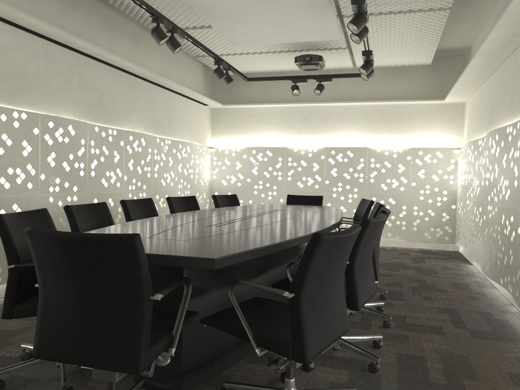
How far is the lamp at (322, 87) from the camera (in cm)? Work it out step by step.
Edges: (330, 77), (315, 94)
Physical size ≈ 25.5 cm
Apparent size = √((330 − 315)² + (94 − 77)²) = 23 px
Focal length ≈ 450 px
Depth = focal length × physical size / apparent size = 450 × 25.5 / 23 = 498.9 cm
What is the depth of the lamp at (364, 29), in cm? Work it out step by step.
Edges: (365, 13), (356, 43)
Physical size ≈ 21.3 cm
Apparent size = √((365 − 356)² + (43 − 13)²) = 31 px
Depth = focal length × physical size / apparent size = 450 × 21.3 / 31 = 309.2 cm
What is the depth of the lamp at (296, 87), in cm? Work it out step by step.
Edges: (297, 78), (297, 96)
Physical size ≈ 19.6 cm
Apparent size = 96 − 78 = 18 px
Depth = focal length × physical size / apparent size = 450 × 19.6 / 18 = 490.0 cm
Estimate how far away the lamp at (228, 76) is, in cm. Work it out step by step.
Edges: (225, 68), (229, 84)
Physical size ≈ 16.7 cm
Apparent size = √((229 − 225)² + (84 − 68)²) = 16 px
Depth = focal length × physical size / apparent size = 450 × 16.7 / 16 = 469.7 cm
